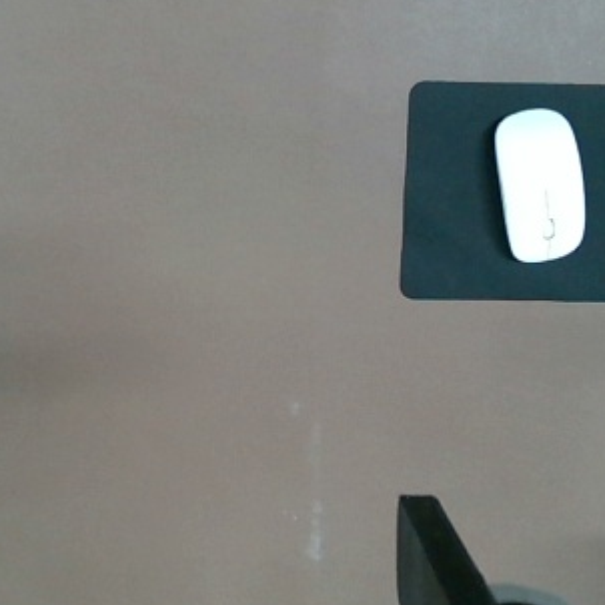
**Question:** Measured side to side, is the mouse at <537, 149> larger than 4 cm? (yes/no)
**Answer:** Yes

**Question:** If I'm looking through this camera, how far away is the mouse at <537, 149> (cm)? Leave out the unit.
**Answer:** 55.1

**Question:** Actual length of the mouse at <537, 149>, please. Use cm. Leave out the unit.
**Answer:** 11.0

